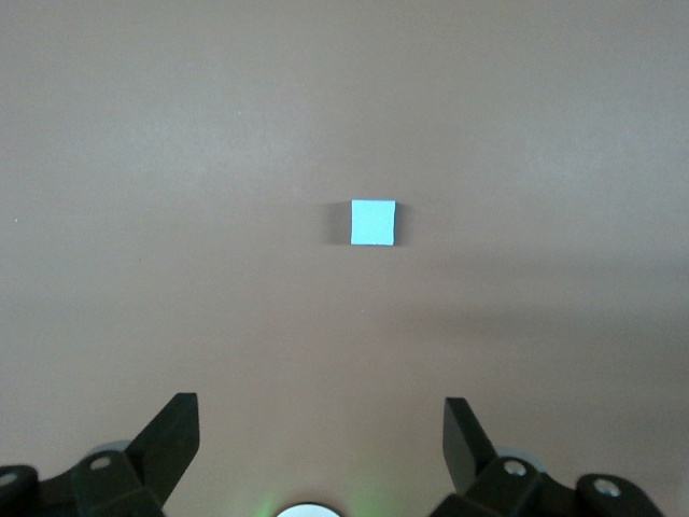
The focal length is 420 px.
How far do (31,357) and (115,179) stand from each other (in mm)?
325

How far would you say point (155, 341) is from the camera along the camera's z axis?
66.1cm

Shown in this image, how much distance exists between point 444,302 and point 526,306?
12.8 cm

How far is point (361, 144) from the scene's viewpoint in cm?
61.1

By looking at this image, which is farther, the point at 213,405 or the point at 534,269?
the point at 213,405

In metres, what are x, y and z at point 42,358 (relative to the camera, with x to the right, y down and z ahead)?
(-0.494, 0.154, 0.669)

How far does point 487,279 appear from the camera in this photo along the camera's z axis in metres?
0.636

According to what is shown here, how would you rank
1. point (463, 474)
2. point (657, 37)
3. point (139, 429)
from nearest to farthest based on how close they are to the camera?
point (463, 474)
point (657, 37)
point (139, 429)

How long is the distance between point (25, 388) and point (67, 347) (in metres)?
0.103

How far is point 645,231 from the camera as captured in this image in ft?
2.031

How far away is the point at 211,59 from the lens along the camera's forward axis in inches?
23.42

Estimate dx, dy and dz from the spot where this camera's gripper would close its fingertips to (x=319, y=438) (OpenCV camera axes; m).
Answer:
(-0.037, 0.225, 0.516)

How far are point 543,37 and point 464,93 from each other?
0.131 metres

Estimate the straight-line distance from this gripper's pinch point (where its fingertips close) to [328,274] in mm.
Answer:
478

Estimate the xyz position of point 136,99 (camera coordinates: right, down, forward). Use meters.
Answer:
(-0.310, -0.239, 0.606)

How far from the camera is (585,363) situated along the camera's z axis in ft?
2.140

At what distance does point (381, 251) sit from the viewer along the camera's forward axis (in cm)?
63.4

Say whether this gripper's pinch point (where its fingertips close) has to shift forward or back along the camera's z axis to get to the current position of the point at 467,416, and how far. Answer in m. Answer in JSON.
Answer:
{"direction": "back", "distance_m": 0.031}

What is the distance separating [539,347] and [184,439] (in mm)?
625

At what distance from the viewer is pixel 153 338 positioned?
0.660 meters

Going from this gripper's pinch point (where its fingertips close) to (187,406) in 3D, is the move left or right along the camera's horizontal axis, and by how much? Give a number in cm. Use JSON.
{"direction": "left", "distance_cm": 4.5}

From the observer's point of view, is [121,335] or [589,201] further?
[121,335]

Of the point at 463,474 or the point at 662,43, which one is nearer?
the point at 463,474

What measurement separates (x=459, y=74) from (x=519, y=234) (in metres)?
0.248

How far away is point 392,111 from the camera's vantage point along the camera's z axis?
602 millimetres

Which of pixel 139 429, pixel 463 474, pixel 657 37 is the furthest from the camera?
pixel 139 429

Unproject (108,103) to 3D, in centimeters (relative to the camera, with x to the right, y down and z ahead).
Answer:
(-35.2, -23.4, 60.7)
